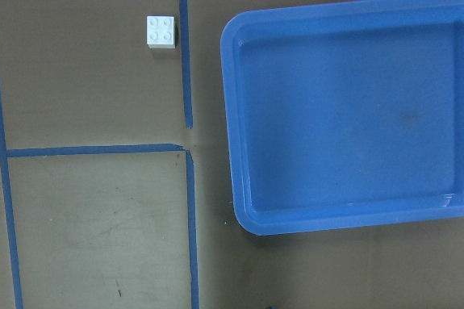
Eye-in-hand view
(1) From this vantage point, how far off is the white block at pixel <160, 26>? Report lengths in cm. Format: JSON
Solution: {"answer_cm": 44.4}
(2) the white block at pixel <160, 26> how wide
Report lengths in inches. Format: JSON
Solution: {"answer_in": 1.3}
